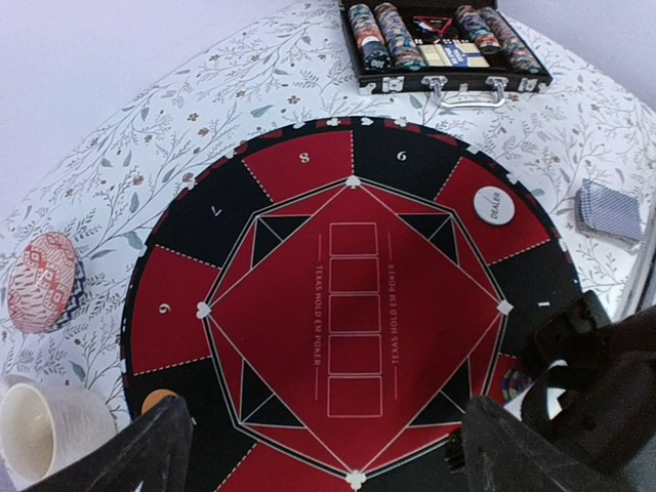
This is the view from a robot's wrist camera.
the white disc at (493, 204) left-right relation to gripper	right
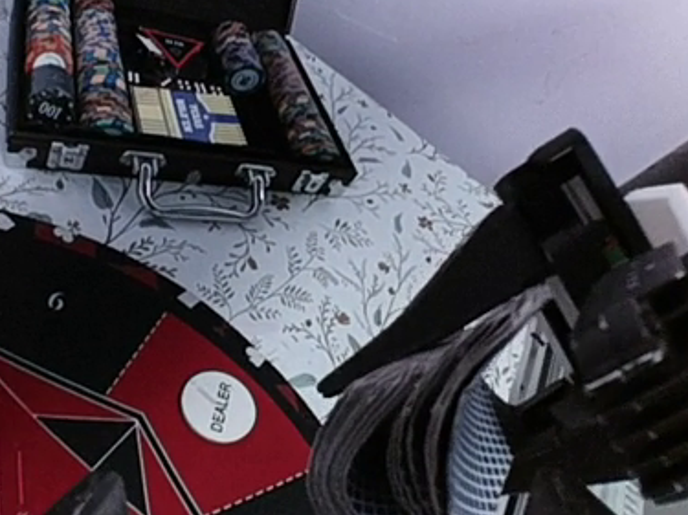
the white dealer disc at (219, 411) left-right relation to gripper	left
